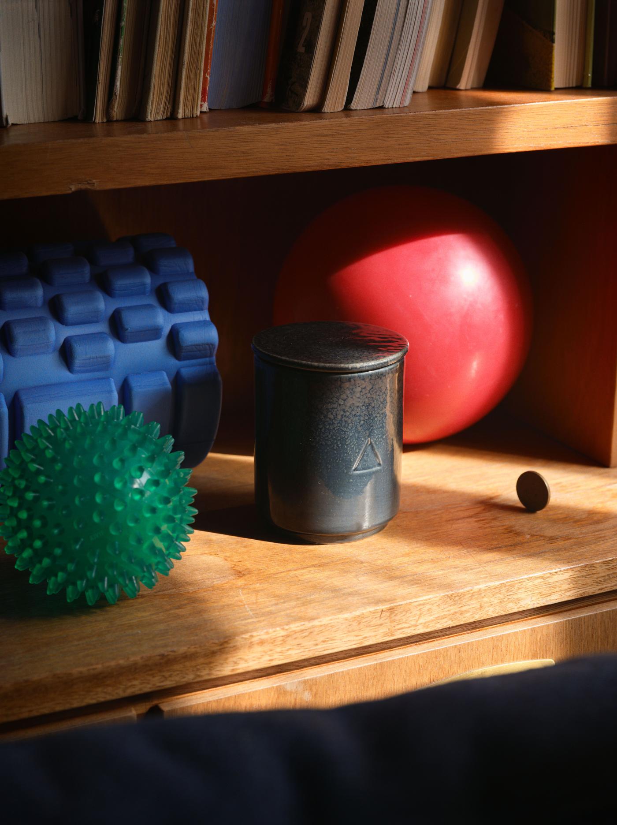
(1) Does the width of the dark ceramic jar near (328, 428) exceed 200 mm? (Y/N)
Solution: N
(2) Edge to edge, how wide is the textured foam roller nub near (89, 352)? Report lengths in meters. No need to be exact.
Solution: Something like 0.03 m.
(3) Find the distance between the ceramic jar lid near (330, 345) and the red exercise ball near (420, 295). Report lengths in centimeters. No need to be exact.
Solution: 9 cm
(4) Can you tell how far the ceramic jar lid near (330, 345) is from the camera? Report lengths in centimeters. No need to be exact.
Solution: About 80 cm from the camera.
